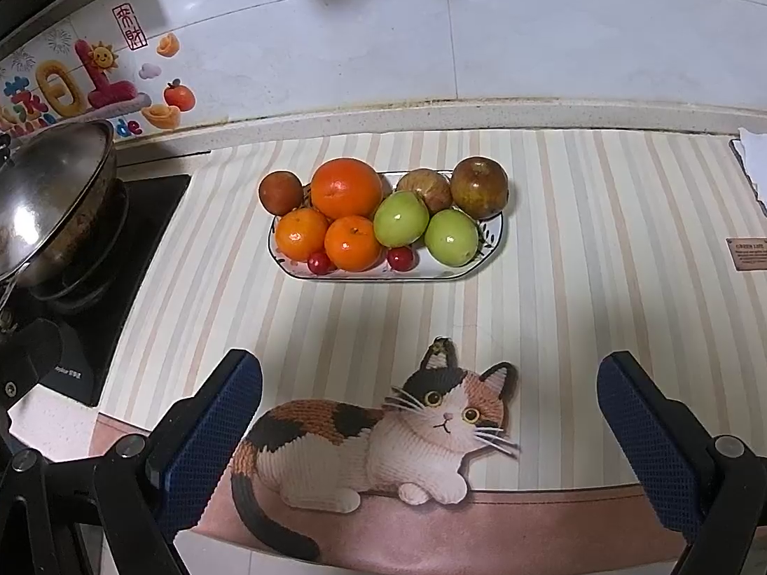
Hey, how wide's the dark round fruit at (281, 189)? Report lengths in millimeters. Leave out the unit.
53

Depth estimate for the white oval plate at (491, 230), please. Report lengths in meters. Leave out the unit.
0.478

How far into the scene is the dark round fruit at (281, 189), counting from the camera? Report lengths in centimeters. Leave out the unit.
48.4

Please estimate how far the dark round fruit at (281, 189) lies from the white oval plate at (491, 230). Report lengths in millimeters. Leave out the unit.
246

